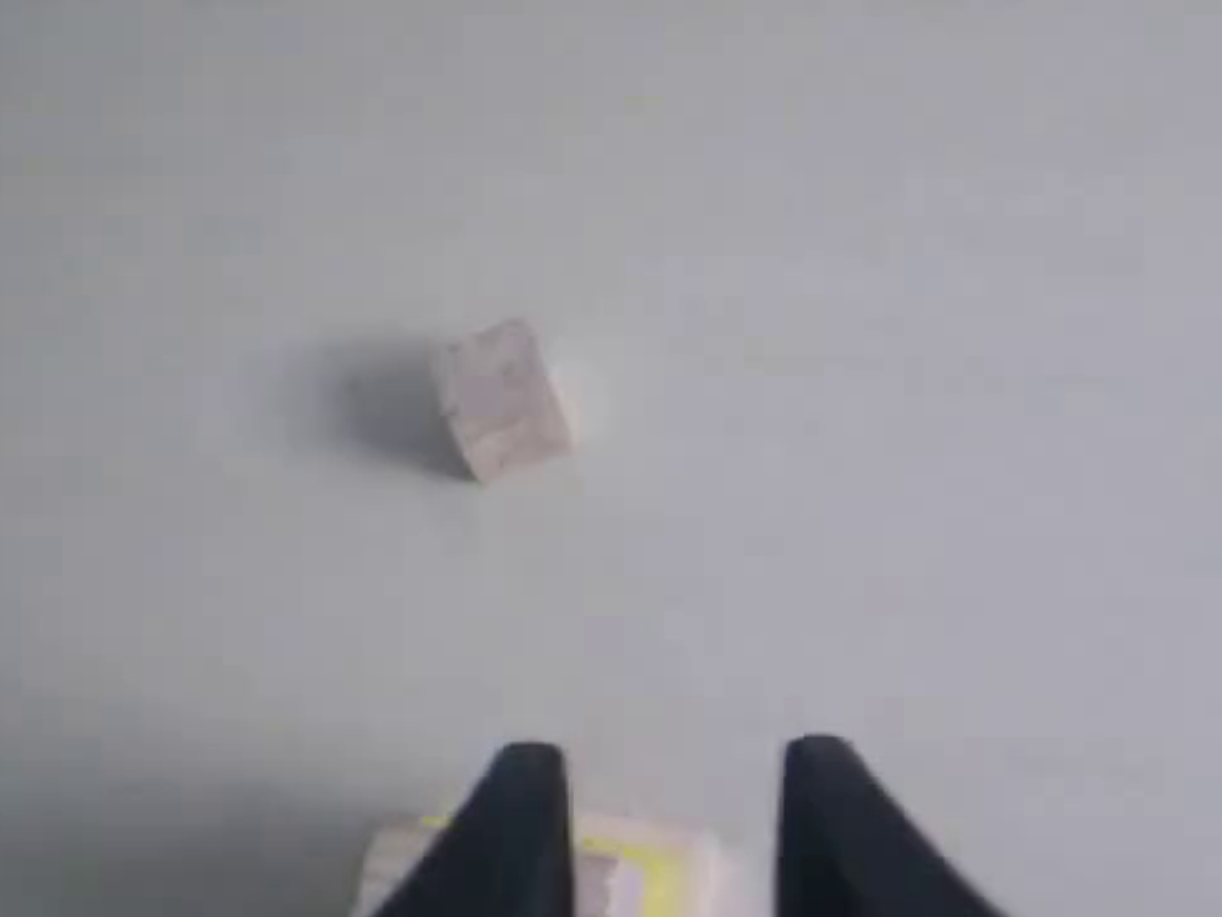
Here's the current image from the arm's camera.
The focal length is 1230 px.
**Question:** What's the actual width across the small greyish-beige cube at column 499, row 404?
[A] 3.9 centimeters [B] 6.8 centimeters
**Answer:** A

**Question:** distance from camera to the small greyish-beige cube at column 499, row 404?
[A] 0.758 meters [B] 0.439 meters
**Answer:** B

